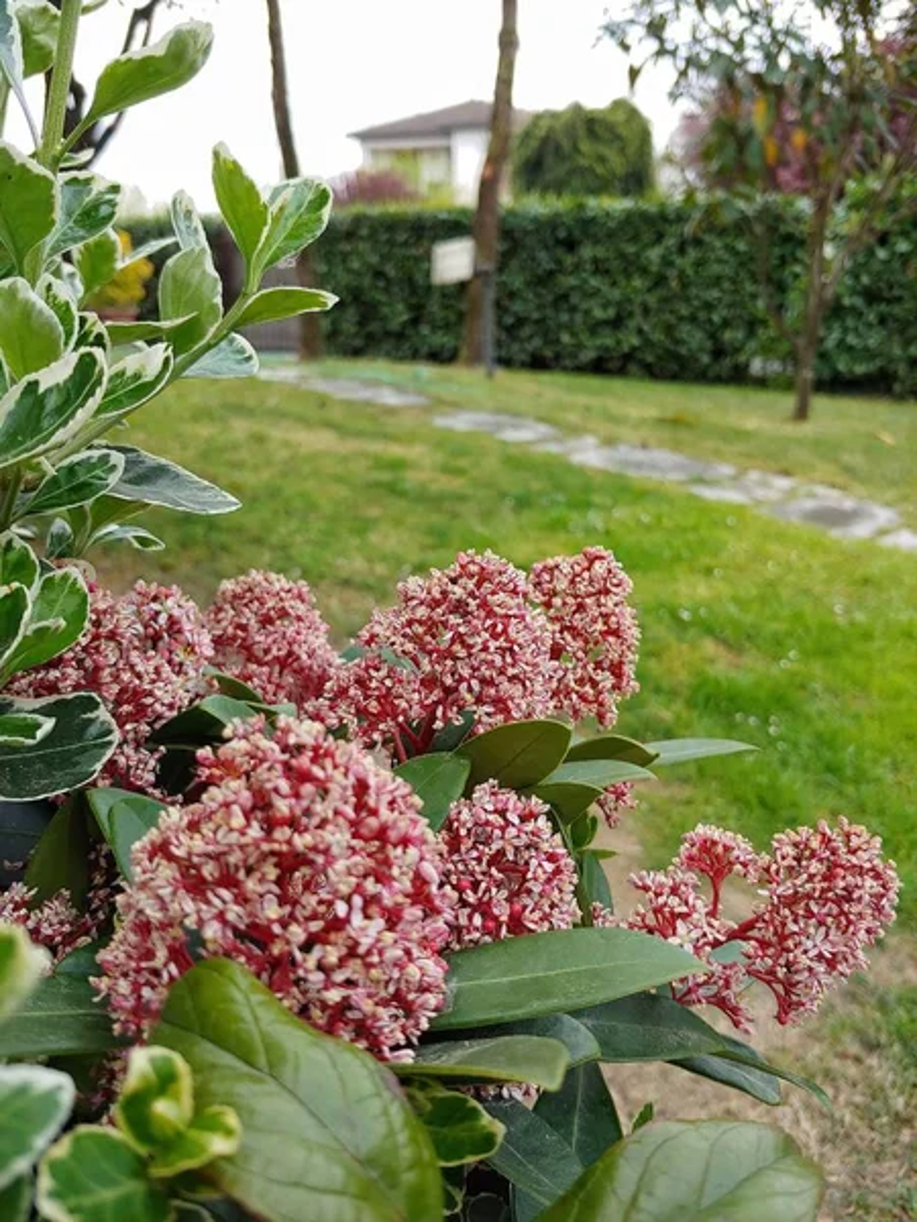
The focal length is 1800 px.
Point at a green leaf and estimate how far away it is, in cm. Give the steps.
Position in the image: (695, 1178)
Opposite edges: (545, 1214), (816, 1172)
Apparent size = sqrt((816 - 545)**2 + (1214 - 1172)**2) = 274 px
Actual size ~ 6.7 cm
Depth = focal length * actual size / apparent size = 1800 * 6.7 / 274 = 44.0 cm
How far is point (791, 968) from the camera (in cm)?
48.0
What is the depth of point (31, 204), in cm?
46.1
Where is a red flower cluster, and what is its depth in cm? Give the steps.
Position in the image: (292, 889)
Opposite edges: (133, 864), (447, 909)
Apparent size = sqrt((447 - 133)**2 + (909 - 864)**2) = 317 px
Actual size ~ 7.8 cm
Depth = focal length * actual size / apparent size = 1800 * 7.8 / 317 = 44.3 cm
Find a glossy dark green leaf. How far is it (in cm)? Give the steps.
Position in the image: (555, 974)
Opposite edges: (449, 992), (697, 960)
Apparent size = sqrt((697 - 449)**2 + (992 - 960)**2) = 250 px
Actual size ~ 6.4 cm
Depth = focal length * actual size / apparent size = 1800 * 6.4 / 250 = 46.1 cm
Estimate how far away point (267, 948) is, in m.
0.443
